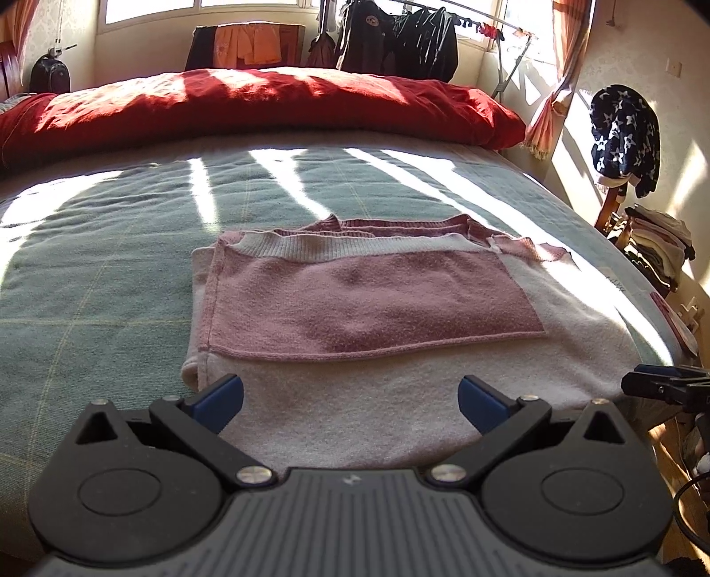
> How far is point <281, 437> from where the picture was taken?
I'd estimate 0.188 m.
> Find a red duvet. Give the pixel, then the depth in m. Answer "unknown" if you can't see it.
<266, 106>, 0.661 m
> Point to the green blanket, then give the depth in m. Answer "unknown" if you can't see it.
<88, 275>, 0.276 m
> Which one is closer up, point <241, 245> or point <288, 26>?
Point <241, 245> is nearer the lens.
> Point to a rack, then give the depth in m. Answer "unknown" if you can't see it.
<500, 68>, 1.894 m
